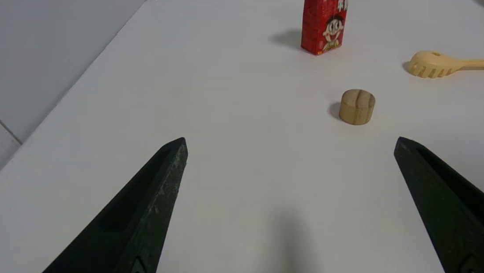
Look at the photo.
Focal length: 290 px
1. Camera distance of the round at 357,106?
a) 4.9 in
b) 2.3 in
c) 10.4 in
c
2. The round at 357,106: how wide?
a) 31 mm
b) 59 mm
a
